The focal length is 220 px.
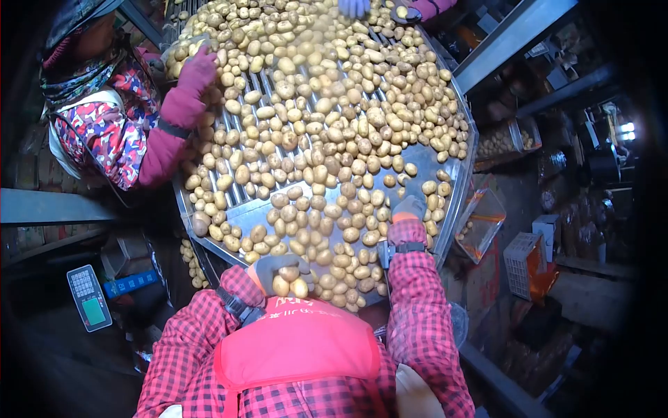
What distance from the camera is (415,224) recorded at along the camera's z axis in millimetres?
466

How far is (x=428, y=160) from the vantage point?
0.634 m

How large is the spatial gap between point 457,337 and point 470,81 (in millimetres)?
1429

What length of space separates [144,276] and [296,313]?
36.94 inches

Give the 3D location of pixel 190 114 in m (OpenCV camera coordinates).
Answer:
(-0.293, -0.206, 0.380)

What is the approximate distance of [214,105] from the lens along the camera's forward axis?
0.572 meters

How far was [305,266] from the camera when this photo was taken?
1.370 ft

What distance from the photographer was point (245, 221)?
59.0 cm

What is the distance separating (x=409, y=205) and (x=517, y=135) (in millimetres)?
951

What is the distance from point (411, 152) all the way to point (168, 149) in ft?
2.203

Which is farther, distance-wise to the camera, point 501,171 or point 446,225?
point 501,171

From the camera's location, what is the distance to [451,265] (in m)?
1.287

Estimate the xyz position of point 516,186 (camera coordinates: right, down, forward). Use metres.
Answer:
(1.662, -0.175, 1.254)

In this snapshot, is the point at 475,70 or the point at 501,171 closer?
the point at 475,70

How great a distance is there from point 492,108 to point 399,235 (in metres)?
1.922

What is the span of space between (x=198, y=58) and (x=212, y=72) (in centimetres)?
5.7

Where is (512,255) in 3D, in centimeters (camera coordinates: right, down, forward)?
(154.5, 39.0, 118.8)

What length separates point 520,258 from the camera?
110.4 cm

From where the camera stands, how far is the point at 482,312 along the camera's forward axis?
1.245 m

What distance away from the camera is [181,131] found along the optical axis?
0.394m
